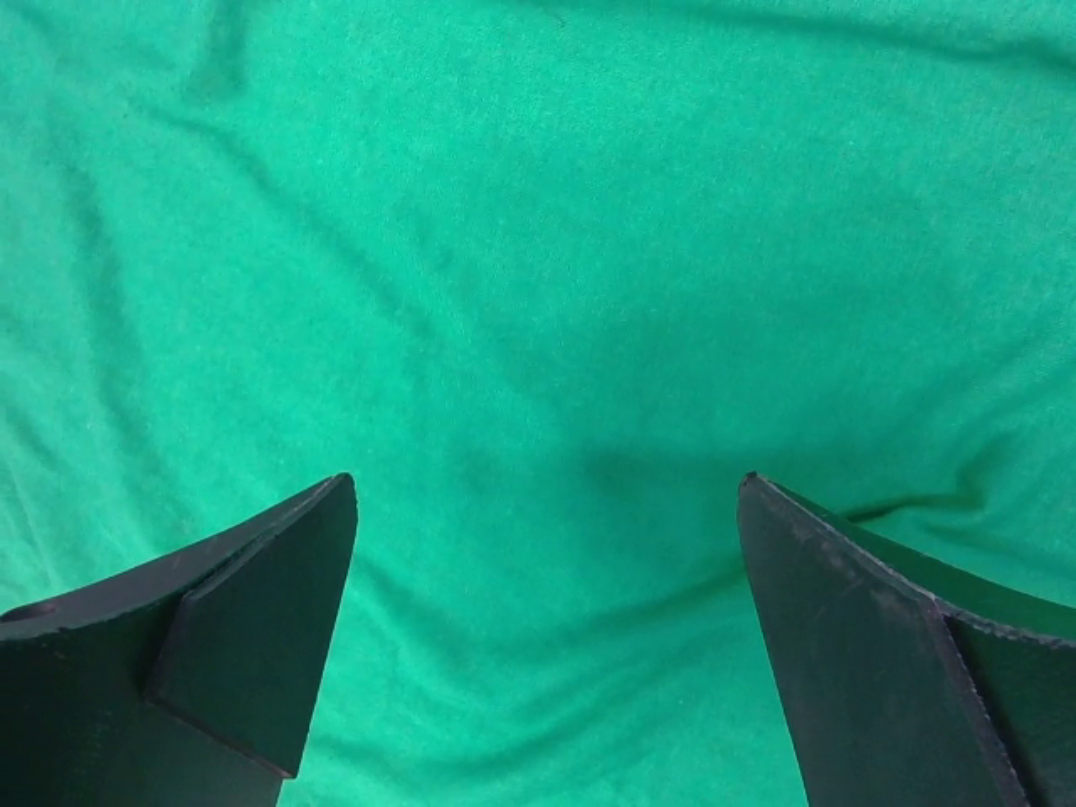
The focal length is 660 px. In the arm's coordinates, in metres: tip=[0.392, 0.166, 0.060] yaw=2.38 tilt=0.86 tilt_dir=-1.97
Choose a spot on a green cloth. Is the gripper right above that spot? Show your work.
Green cloth: pixel (543, 268)
Going straight down, the gripper lands at: (607, 462)
Gap right in the picture ≈ -0.018 m
Gap up in the picture ≈ 0.056 m
Picture right, in the arm's axes = (cos(yaw), sin(yaw)) = (cos(2.38), sin(2.38)) = (-0.724, 0.690)
Picture up, in the arm's axes = (-sin(yaw), cos(yaw)) = (-0.690, -0.724)
Move = gap right × picture right + gap up × picture up = -0.018 × (-0.724, 0.690) + 0.056 × (-0.690, -0.724) = (-0.026, -0.053) m
Goal = tip + move = (0.392, 0.166) + (-0.026, -0.053) = (0.366, 0.113) m
Length of the move = √((-0.026)² + (-0.053)²) = 0.059 m
Lined up (within 0.02 m)? 0.059 ≥ 0.02, so no
